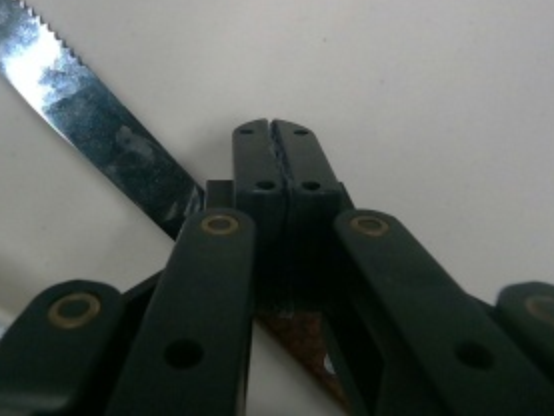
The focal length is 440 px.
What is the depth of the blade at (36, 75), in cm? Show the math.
Actual size ≈ 1.5 cm
Endpoints: (20, 91), (66, 47)
Size in pixels = sqrt((66 - 20)^2 + (91 - 47)^2) = 64 px
Distance from the camera = focal length * actual size / size in pixels = 440 * 1.5 / 64 = 10.3 cm
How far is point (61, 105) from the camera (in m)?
0.104
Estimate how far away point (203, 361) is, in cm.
4.9
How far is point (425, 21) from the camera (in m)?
0.120
